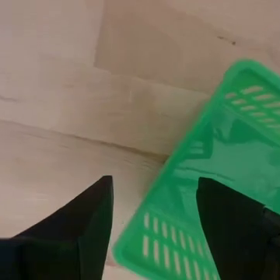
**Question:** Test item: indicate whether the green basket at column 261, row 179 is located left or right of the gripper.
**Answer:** right

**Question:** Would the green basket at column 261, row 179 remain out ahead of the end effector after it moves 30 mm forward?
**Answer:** yes

